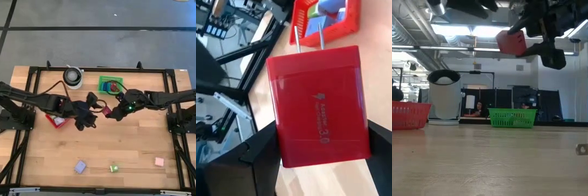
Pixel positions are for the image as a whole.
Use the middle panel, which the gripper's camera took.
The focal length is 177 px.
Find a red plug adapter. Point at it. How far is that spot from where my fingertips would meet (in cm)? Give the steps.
Where the fingertips would meet: at (323, 126), depth ≈ 10.9 cm
Red plug adapter: at (318, 103), depth ≈ 8.5 cm
Forward = object depth − fingertip depth = 8.5 − 10.9 = -2.4 cm
Right of the fingertips ≈ -0.5 cm
Down from the fingertips ≈ -1.5 cm
Straight-line distance = √(forward² + right² + down²) = √((-2.4)² + (-0.5)² + (-1.5)²) = 2.9 cm
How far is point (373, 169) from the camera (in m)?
0.086
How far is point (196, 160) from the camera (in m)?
2.372
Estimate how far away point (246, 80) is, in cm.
65.4
